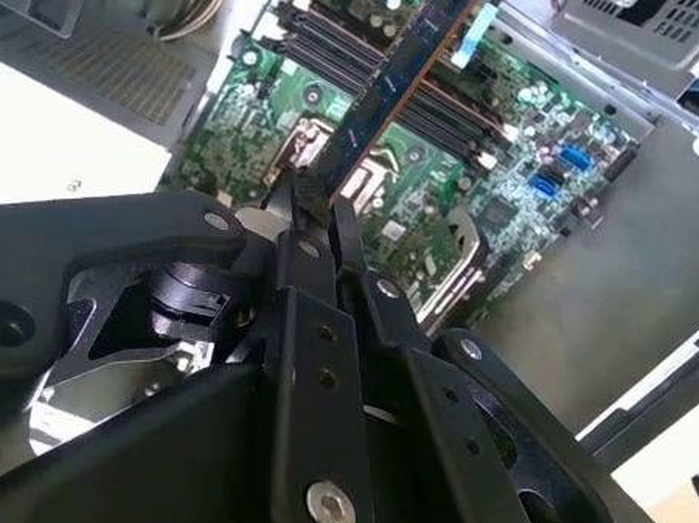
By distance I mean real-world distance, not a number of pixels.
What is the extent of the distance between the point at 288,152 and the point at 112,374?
0.550 feet

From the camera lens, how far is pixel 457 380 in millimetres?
98

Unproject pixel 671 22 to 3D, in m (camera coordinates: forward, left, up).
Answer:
(0.267, -0.136, 0.102)

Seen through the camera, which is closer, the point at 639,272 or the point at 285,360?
the point at 285,360

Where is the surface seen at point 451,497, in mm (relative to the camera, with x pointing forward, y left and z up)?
(75, -12, -28)

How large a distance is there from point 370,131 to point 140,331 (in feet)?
0.260

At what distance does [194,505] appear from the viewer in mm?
64

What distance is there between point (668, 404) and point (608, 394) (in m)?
0.043

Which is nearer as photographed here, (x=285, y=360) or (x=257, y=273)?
(x=285, y=360)

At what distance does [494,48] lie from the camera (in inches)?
14.21

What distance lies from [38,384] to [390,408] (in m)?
0.051

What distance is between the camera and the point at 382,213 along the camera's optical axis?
1.356ft

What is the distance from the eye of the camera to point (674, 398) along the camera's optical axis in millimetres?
298

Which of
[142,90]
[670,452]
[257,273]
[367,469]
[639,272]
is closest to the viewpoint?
[367,469]

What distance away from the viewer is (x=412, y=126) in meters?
0.377

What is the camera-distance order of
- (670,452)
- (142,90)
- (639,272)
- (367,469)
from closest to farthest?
(367,469), (142,90), (639,272), (670,452)

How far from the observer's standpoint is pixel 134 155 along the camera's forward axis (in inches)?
9.05

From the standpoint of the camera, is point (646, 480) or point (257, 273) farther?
point (646, 480)

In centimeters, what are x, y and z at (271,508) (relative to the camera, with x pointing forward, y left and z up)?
(6.1, 0.8, -2.4)

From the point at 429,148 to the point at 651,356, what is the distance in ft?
0.557

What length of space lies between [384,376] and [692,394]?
9.85 inches

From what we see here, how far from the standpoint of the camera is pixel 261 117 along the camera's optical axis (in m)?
0.372

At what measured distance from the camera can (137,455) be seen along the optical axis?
0.214ft
